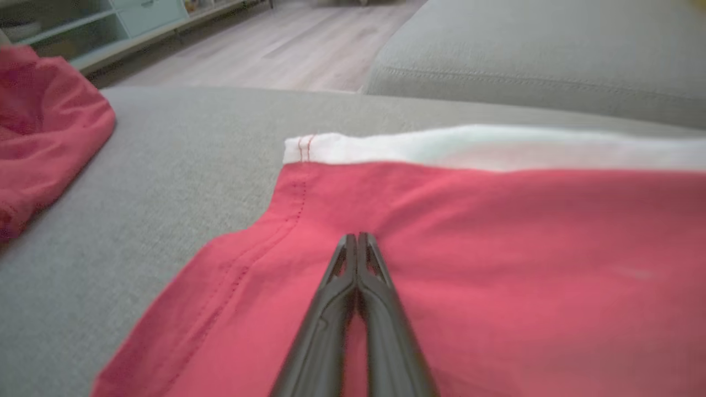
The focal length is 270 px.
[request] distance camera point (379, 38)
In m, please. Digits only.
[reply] 1.507
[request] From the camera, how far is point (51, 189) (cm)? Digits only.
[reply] 17.8
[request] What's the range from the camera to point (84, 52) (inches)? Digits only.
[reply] 58.1
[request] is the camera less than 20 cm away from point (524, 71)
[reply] no
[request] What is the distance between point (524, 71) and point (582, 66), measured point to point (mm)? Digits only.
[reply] 66
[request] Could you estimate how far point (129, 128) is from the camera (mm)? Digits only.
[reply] 251
